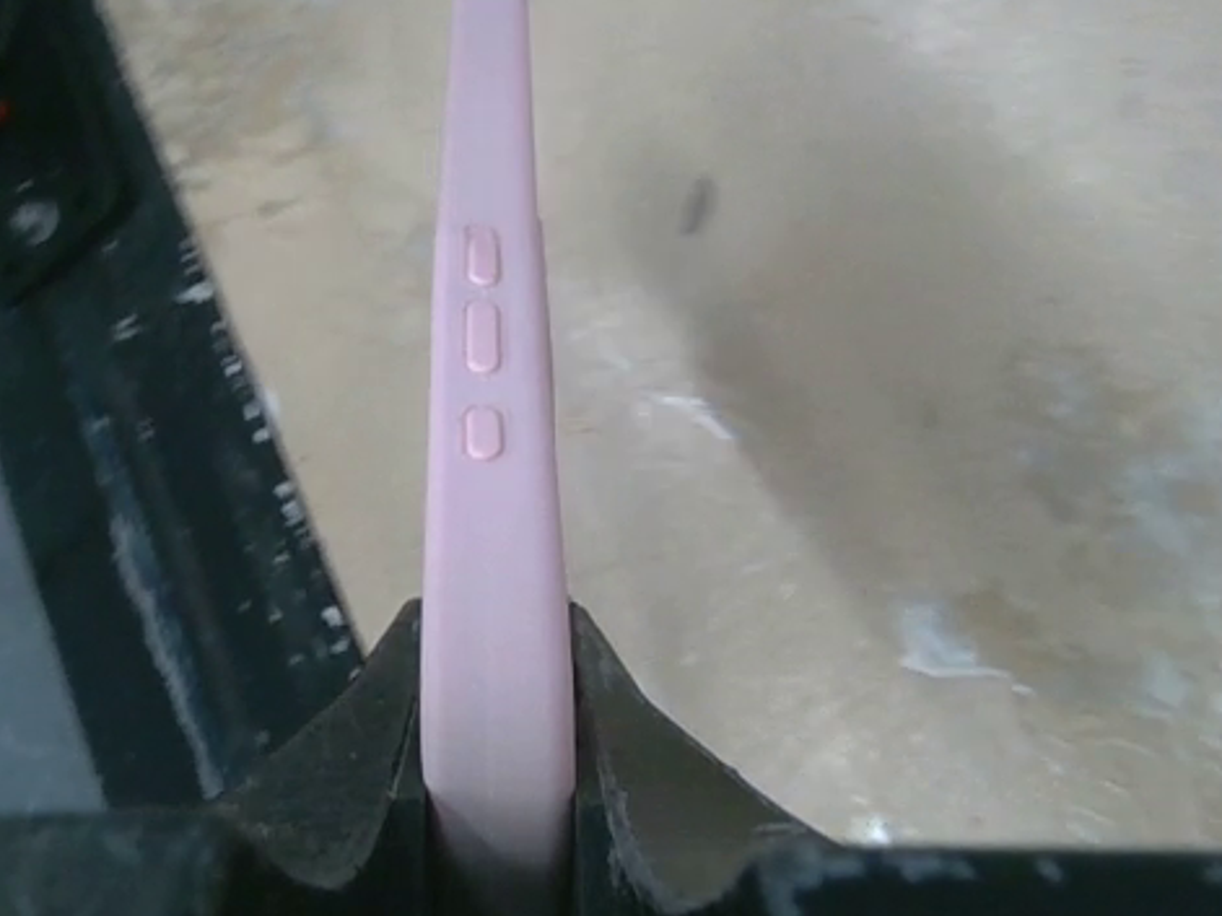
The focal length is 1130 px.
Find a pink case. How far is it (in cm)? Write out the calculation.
Pixel: (496, 587)
Edges: (426, 521), (559, 521)
Size in the image = 559 - 426 = 133 px
True size ≈ 1.1 cm
Depth = focal length * true size / size in the image = 1130 * 1.1 / 133 = 9.3 cm
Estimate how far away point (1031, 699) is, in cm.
22.9
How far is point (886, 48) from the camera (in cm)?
24.5
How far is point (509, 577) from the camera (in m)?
0.09
